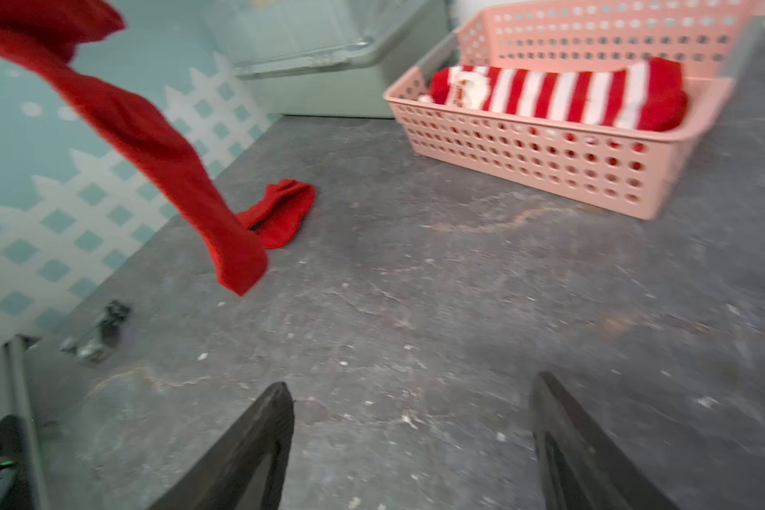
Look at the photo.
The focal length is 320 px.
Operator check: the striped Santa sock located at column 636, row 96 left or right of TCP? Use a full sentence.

To reach the striped Santa sock located at column 636, row 96, the hand has to go right.

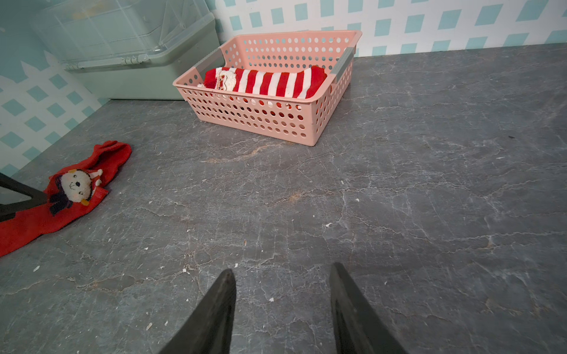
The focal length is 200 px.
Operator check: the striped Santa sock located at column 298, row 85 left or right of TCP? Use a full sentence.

To reach the striped Santa sock located at column 298, row 85, the hand has to go right.

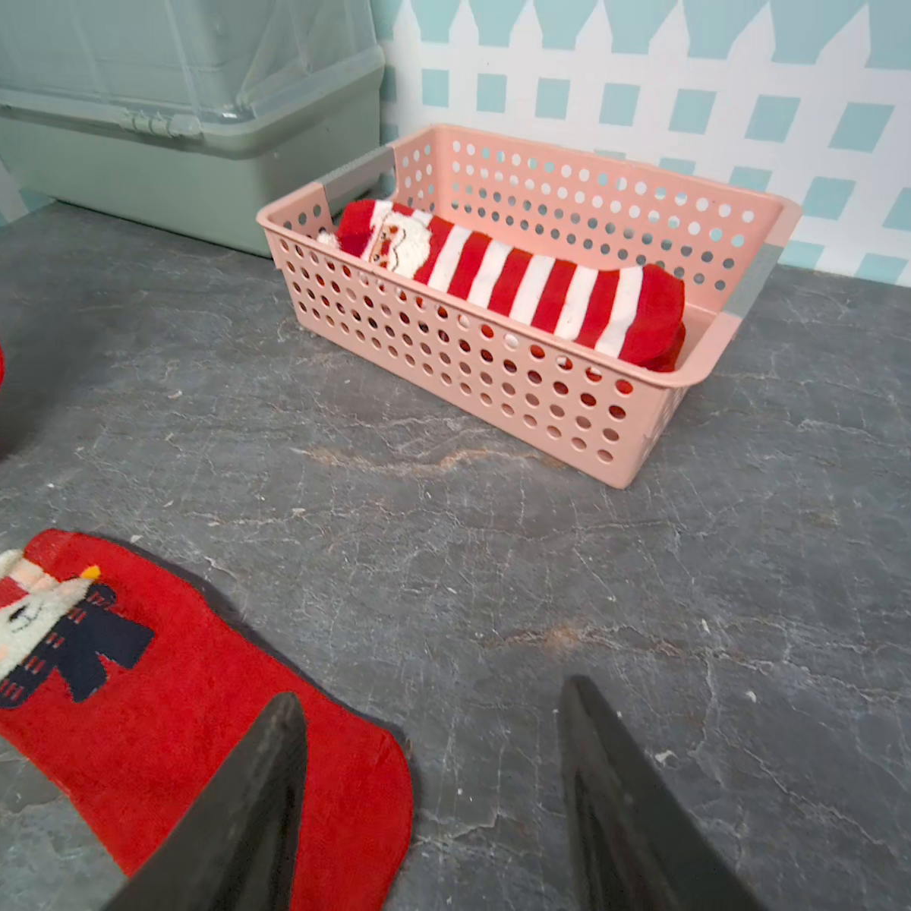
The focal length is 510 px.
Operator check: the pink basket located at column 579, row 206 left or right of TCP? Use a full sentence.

To reach the pink basket located at column 579, row 206, the hand has to go right.

